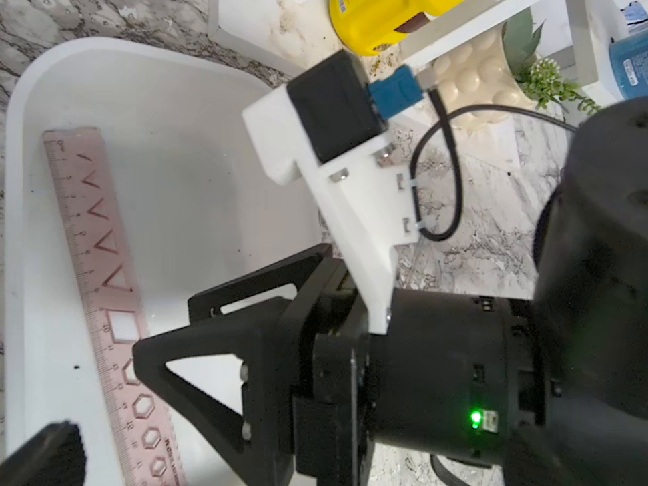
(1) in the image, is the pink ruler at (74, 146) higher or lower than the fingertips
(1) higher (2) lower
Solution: 1
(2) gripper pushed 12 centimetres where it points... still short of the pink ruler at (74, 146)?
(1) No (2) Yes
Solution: 2
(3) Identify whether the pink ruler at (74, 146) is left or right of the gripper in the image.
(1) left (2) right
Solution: 1
